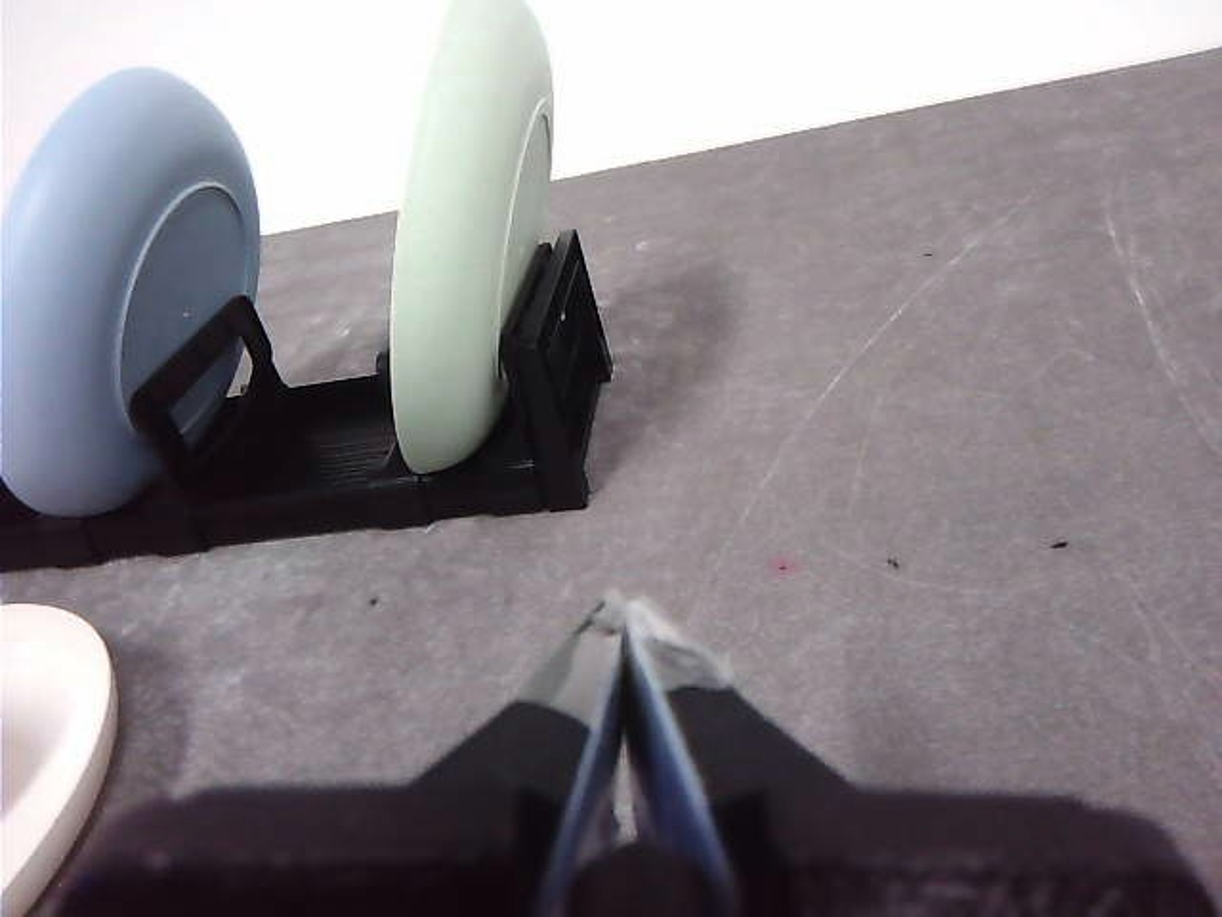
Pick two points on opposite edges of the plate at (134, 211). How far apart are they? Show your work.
Physical size: about 17.6 cm
Opposite edges: (129, 71), (129, 499)
Size in pixels = 499 - 71 = 428 px
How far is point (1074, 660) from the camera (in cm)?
24.6
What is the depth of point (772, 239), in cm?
54.3
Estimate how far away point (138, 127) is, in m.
0.320
